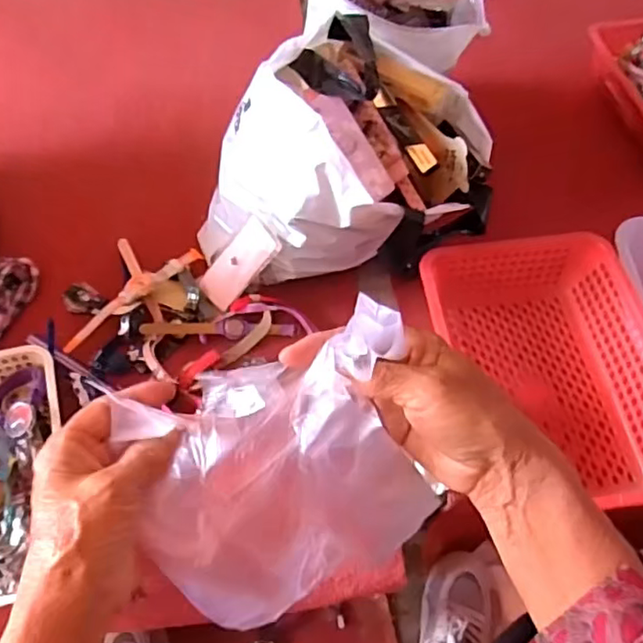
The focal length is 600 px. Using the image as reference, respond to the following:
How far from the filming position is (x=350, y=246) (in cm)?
70.8

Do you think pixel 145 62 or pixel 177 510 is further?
pixel 145 62

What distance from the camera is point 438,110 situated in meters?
0.702

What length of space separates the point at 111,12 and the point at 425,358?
1123 mm

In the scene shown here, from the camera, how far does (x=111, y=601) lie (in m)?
0.288

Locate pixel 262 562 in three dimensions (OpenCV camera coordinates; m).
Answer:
(-0.035, 0.142, 0.346)

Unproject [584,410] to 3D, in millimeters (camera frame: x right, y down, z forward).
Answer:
(305, 104, 712)

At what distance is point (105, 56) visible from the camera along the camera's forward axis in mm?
1079

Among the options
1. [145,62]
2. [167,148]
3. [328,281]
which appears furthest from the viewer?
[145,62]

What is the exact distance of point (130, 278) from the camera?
0.758 m

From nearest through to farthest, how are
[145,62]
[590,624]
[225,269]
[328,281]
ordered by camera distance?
[590,624] < [225,269] < [328,281] < [145,62]

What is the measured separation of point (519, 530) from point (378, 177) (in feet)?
1.380

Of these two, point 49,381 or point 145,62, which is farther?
point 145,62

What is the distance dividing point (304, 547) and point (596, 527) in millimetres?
177

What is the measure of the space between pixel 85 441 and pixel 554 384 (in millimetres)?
579

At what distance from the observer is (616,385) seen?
718 mm

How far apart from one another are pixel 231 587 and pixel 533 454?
18.7 centimetres

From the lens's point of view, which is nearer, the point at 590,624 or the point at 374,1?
the point at 590,624

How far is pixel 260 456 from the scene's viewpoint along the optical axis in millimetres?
326

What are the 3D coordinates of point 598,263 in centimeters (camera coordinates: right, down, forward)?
(33.4, -6.9, 75.2)

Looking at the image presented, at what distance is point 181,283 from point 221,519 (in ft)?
1.613

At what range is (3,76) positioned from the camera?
1.013 meters

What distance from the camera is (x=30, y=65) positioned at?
104.7 centimetres
